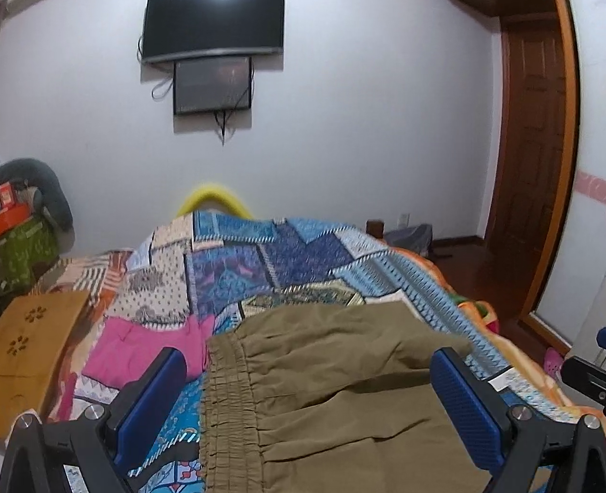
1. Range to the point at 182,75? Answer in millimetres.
approximately 1179 millimetres
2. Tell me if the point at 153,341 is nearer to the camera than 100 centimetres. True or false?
true
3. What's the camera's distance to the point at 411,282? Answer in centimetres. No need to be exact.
approximately 60 centimetres
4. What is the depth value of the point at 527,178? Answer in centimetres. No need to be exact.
approximately 165 centimetres
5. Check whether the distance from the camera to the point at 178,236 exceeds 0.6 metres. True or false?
true
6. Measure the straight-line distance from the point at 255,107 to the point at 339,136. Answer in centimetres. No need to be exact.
approximately 51 centimetres
